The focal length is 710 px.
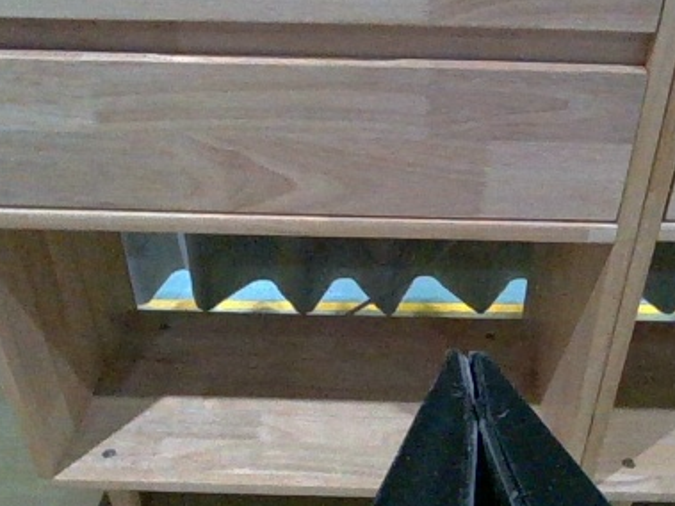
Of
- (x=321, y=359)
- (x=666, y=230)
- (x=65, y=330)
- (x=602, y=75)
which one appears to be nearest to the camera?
(x=602, y=75)

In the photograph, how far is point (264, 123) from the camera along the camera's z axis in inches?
20.61

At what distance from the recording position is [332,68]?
49.3 centimetres

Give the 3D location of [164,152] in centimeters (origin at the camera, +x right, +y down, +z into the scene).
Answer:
(-12.9, -7.6, 54.6)

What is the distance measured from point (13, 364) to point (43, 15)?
0.357 meters

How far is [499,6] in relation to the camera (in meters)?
0.460

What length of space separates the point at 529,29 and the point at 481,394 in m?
0.439

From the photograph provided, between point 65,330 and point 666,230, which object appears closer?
point 666,230

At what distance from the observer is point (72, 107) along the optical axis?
0.531m

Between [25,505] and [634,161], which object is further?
[25,505]

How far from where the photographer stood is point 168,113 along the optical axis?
0.526 meters

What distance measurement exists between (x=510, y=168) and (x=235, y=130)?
207mm

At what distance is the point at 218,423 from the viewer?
869 mm

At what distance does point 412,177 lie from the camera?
54.0cm

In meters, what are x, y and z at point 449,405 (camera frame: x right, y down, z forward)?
(0.014, 0.018, 0.085)

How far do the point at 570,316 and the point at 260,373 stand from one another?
417mm

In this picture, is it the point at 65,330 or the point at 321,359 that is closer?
the point at 65,330

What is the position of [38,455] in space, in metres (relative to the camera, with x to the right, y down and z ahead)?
(-0.313, 0.212, 0.781)

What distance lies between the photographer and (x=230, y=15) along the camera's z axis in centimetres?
48.0

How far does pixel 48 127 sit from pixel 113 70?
0.073 metres

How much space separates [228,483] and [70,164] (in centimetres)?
41.0

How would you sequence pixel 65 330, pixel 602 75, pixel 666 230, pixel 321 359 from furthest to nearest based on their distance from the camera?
pixel 321 359 → pixel 65 330 → pixel 666 230 → pixel 602 75

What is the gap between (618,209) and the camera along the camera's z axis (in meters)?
0.546
